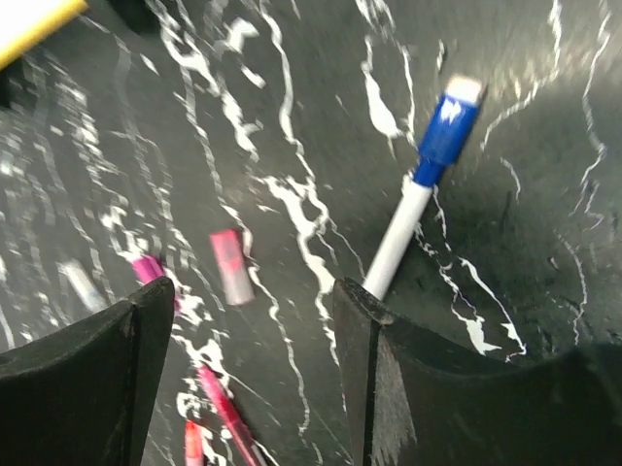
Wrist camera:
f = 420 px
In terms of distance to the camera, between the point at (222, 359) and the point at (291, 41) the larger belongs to the point at (222, 359).
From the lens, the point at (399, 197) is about 0.180 meters away.
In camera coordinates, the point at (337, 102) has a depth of 0.182 meters.
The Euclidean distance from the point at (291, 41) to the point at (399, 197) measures 0.083 meters.
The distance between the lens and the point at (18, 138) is 0.298 meters.
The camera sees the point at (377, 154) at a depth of 0.180 meters.
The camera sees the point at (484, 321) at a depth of 0.176 meters.
